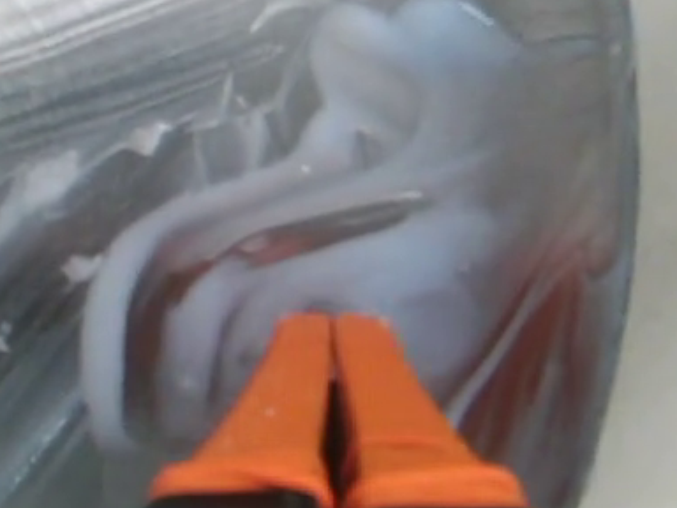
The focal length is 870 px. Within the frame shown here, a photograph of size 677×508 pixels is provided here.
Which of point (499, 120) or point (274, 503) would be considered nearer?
point (274, 503)

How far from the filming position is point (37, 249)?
120 millimetres

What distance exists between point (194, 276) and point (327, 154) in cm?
2.6

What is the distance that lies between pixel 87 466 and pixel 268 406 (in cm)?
4.9

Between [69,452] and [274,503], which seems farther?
[69,452]

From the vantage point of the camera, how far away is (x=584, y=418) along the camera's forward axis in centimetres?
13.8

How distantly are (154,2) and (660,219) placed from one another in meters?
0.088

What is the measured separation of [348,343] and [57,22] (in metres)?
0.057

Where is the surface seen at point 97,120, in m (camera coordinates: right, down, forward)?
(-0.033, -0.018, 0.118)

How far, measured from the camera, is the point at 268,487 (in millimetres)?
78

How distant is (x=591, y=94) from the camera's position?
0.128 meters

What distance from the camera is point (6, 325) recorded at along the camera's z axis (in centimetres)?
12.1

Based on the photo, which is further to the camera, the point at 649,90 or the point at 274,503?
the point at 649,90

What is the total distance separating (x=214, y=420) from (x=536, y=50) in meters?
0.072

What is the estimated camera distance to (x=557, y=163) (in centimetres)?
13.1

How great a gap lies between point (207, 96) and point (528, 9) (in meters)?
0.049

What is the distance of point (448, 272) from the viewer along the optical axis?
133 mm

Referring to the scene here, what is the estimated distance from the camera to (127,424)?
0.129 metres

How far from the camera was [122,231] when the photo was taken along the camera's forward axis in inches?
4.83

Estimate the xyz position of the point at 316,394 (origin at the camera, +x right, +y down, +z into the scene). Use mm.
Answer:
(-2, 15, 96)

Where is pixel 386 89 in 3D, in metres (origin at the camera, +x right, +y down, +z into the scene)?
(0.007, -0.024, 0.126)
